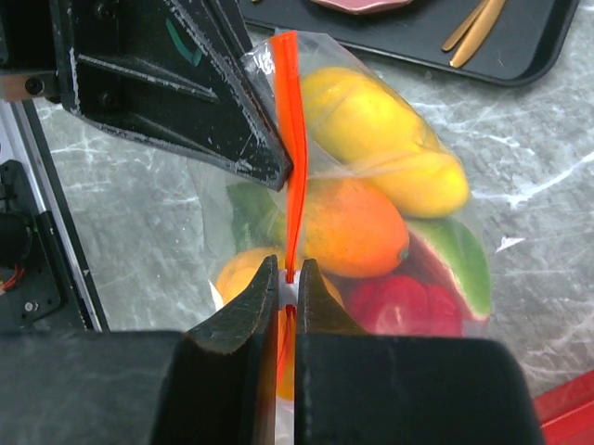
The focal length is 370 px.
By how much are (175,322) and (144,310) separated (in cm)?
4.1

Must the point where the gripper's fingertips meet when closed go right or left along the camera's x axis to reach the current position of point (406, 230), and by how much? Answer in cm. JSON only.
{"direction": "right", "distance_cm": 6.1}

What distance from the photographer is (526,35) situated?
1.111ft

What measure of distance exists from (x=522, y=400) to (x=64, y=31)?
15.1 centimetres

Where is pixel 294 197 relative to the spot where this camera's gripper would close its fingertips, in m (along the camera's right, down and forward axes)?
(0.002, -0.027, -0.015)

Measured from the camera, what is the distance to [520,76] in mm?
328

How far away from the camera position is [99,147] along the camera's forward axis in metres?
0.438

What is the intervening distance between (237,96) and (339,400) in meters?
0.107

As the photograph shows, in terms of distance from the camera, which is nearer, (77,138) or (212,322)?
(212,322)

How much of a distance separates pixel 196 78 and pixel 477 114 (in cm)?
30.3

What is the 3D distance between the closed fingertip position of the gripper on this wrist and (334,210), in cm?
4.7

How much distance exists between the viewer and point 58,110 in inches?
18.01

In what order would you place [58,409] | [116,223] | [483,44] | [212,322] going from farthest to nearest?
[116,223], [483,44], [212,322], [58,409]

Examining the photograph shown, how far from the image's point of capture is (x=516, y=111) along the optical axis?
33.6cm

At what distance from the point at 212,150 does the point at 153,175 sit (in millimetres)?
317

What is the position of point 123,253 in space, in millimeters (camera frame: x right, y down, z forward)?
(-206, 38, 416)

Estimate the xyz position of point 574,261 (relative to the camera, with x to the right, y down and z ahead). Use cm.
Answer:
(23.5, 3.6, 31.4)

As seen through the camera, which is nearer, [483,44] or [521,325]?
[521,325]

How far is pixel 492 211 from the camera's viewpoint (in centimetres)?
33.3

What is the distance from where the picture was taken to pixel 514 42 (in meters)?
0.341

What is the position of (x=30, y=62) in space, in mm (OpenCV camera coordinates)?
(-94, -55, 124)

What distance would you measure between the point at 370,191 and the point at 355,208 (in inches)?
0.61

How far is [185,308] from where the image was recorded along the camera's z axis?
1.286 ft

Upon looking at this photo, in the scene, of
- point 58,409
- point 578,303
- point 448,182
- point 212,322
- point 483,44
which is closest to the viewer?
point 58,409

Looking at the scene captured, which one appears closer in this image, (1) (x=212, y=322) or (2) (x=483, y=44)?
(1) (x=212, y=322)

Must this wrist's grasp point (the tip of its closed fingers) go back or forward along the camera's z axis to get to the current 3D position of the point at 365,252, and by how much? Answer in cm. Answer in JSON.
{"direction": "forward", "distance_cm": 3.4}

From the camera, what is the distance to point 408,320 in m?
0.178
